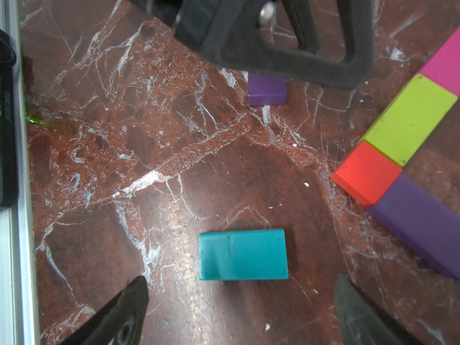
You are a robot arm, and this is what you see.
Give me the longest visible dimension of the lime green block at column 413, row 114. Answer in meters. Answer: around 0.059 meters
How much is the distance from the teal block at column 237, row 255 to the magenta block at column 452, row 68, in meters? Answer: around 0.190 meters
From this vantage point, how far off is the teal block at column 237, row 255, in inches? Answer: around 5.2 inches
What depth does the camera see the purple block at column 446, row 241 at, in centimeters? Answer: around 11.6 centimeters
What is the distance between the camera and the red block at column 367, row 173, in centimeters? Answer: around 12.9 centimeters
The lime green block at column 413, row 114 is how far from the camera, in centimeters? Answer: around 13.2 centimeters
